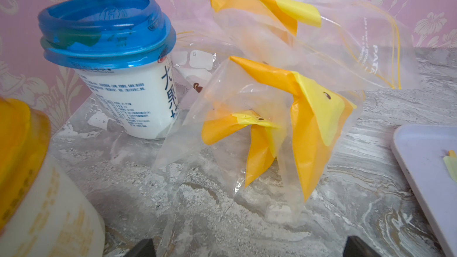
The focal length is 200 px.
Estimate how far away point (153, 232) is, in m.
0.156
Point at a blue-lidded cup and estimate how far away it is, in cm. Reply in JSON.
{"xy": [109, 34], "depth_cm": 13.8}
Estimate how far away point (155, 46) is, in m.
0.146
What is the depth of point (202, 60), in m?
0.231
